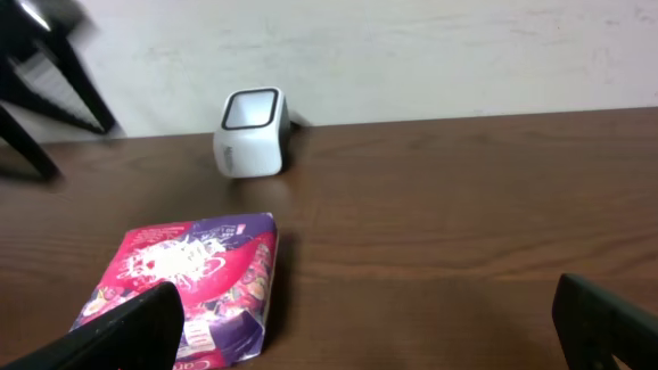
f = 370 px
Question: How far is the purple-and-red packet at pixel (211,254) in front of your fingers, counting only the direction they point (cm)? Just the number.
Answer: 15.5

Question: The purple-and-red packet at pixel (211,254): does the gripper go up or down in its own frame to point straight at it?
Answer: down

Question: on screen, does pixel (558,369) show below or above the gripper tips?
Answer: below

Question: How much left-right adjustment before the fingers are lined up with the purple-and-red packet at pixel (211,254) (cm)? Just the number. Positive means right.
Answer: -11.3

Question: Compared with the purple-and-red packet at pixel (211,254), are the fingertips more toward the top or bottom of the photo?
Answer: bottom

